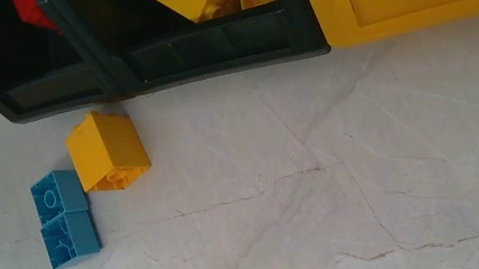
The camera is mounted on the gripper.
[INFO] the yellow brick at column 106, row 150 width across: 44 mm
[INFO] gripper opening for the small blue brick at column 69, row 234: 38 mm
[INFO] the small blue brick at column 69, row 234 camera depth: 301 mm
